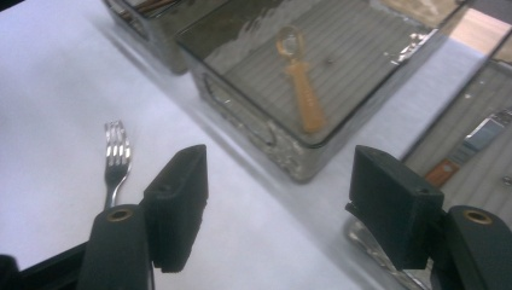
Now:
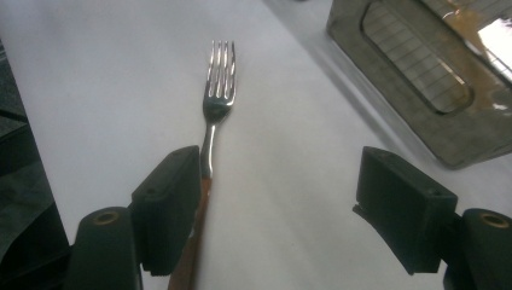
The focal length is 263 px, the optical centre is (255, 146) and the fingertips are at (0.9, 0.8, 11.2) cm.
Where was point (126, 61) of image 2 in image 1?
[39, 151]
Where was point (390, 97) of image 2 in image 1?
[248, 137]
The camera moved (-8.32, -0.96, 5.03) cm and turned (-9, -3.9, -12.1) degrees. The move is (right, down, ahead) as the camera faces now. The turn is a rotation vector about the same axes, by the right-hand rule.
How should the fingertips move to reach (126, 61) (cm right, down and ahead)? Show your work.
Match in image 1: (39, 151)
Lens distortion: small
Corrected for the turn = (39, 151) rotated by (9, 3.9, 12.1) degrees = (71, 68)
Parallax in x = 71 - 126 = -55 px
Pixels from centre = 71 - 255 = -184 px
Depth = (focal length * move right - pixels from centre * move ahead) / parallax = (263 * (-8.32) - (-184) * 5.03) / (-55) = (-2188.16 - (-925.52)) / (-55) = -1262.64 / (-55) = 23.0 cm
Right of the camera = (x - centre x) * depth / focal length = (126 - 255) * 23.0 / 263 = -11.3 cm
Down from the camera = (y - centre y) * depth / focal length = (61 - 146) * 23.0 / 263 = -7.4 cm
Offset = (right, down, depth) - fingertips = (-11.3, -7.4, 23.0) - (0.9, 0.8, 11.2) = (-12.2, -8.2, 11.8) cm
Is that point where the fingertips would close? no
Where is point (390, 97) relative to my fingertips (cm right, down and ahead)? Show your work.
Match in image 1: (248, 137)
Lens distortion: small
Corrected for the turn = (248, 137) rotated by (9, 3.9, 12.1) degrees = (272, 96)
Parallax in x = 272 - 390 = -118 px
Pixels from centre = 272 - 255 = 17 px
Depth = (focal length * move right - pixels from centre * move ahead) / parallax = (263 * (-8.32) - 17 * 5.03) / (-118) = (-2188.16 - 85.51) / (-118) = -2273.67 / (-118) = 19.3 cm
Right of the camera = (x - centre x) * depth / focal length = (390 - 255) * 19.3 / 263 = 9.9 cm
Down from the camera = (y - centre y) * depth / focal length = (97 - 146) * 19.3 / 263 = -3.6 cm
Offset = (right, down, depth) - fingertips = (9.9, -3.6, 19.3) - (0.9, 0.8, 11.2) = (9.0, -4.4, 8.1) cm
Is that point where the fingertips would close? no
